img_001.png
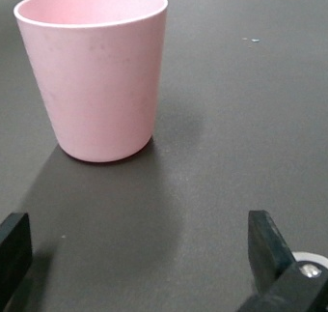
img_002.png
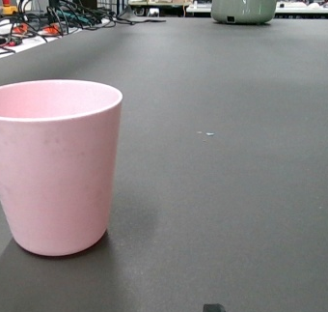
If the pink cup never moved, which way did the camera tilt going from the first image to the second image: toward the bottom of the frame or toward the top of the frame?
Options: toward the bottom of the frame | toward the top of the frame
toward the top of the frame

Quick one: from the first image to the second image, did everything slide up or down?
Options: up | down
down

